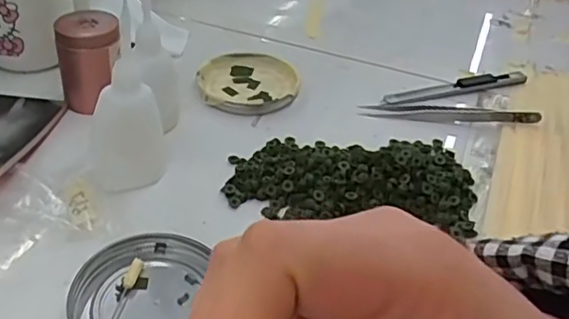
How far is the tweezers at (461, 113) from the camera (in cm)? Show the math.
Edges: (360, 111), (542, 117)
Actual span parallel to the image plane ≈ 13.6 cm
Span in pixels = √((542 − 360)² + (117 − 111)²) = 182 px
Focal length ≈ 590 px
Distance = focal length × actual span ÷ span in pixels = 590 × 13.6 ÷ 182 = 44.1 cm
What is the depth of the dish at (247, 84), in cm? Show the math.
Edges: (196, 84), (299, 84)
Actual span parallel to the image plane ≈ 8.2 cm
Span in pixels = 299 − 196 = 103 px
Distance = focal length × actual span ÷ span in pixels = 590 × 8.2 ÷ 103 = 47.0 cm
